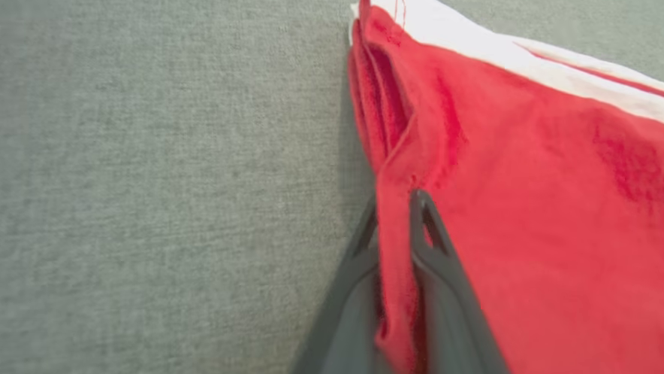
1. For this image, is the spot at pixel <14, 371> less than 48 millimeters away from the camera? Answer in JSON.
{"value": false}
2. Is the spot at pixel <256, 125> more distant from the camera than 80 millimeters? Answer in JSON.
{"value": true}
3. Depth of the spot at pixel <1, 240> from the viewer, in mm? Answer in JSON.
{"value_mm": 107}
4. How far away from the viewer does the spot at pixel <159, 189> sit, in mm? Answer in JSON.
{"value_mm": 120}
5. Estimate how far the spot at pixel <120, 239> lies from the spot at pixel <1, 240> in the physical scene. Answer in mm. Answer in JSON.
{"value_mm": 30}
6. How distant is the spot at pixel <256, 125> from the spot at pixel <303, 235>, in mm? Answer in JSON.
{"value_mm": 45}
